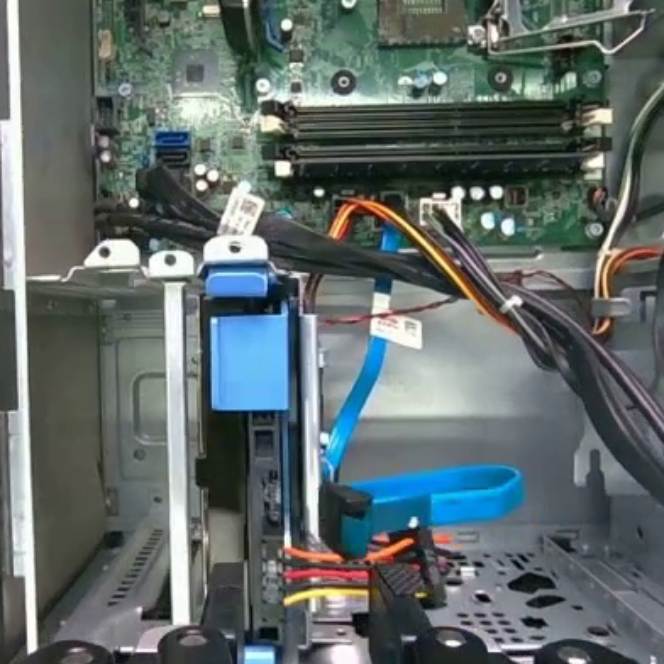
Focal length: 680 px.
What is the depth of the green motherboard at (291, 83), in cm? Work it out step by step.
Real size ≈ 24.4 cm
Opposite edges: (97, 83), (605, 83)
Size in pixels = 605 - 97 = 508 px
Depth = focal length · real size / size in pixels = 680 · 24.4 / 508 = 32.7 cm
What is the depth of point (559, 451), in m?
0.339
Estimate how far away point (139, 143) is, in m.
0.325
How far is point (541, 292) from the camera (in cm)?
32.9
